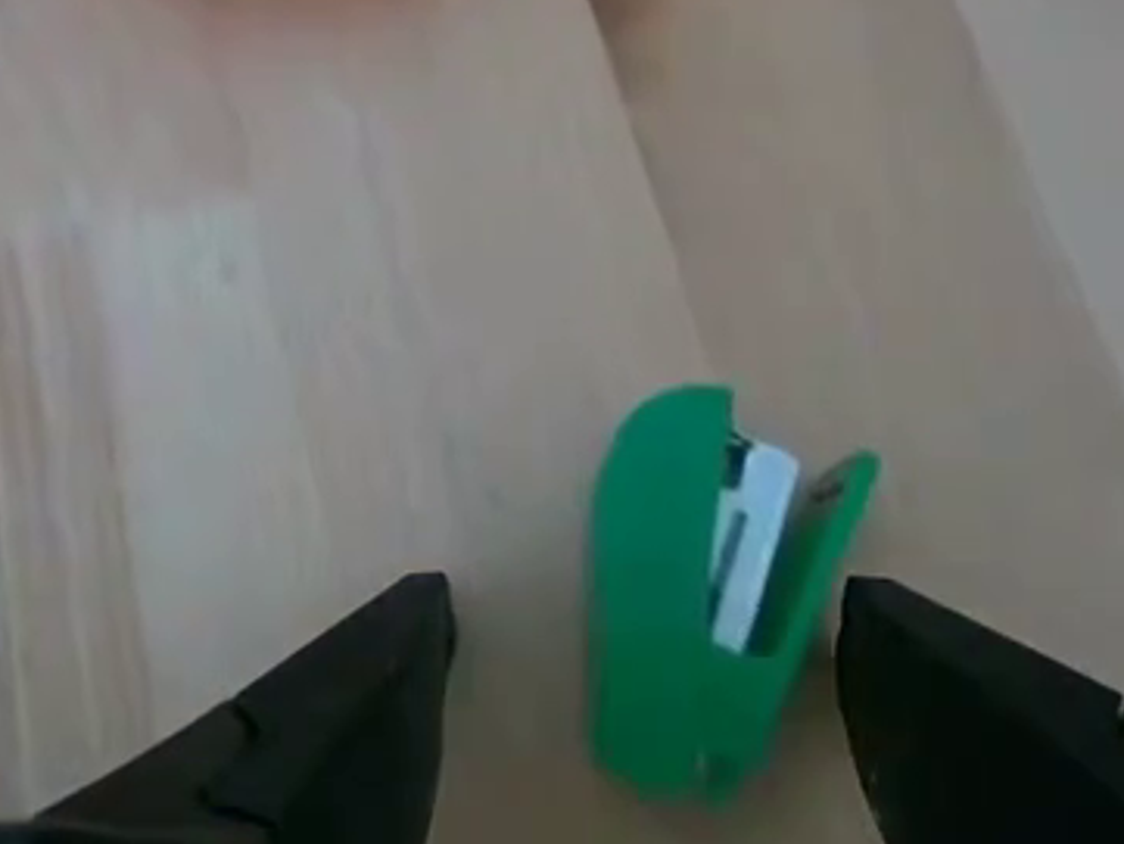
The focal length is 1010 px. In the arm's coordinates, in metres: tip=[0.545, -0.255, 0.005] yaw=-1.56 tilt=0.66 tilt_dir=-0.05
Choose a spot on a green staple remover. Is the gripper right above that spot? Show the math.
Green staple remover: pixel (695, 593)
Where the gripper would land: (633, 607)
Gap right in the picture ≈ 0.003 m
Gap up in the picture ≈ -0.001 m
Picture right, in the arm's axes = (cos(yaw), sin(yaw)) = (cos(-1.56), sin(-1.56)) = (0.011, -1.000)
Picture up, in the arm's axes = (-sin(yaw), cos(yaw)) = (1.000, 0.011)
Move = gap right * picture right + gap up * picture up = 0.003 * (0.011, -1.000) + (-0.001) * (1.000, 0.011) = (-0.001, -0.003) m
New position = tip + move = (0.545, -0.255) + (-0.001, -0.003) = (0.544, -0.258) m
Distance to move = sqrt((-0.001)^2 + (-0.003)^2) = 0.003 m
Lined up (within 0.02 m)? 0.003 < 0.02, so yes
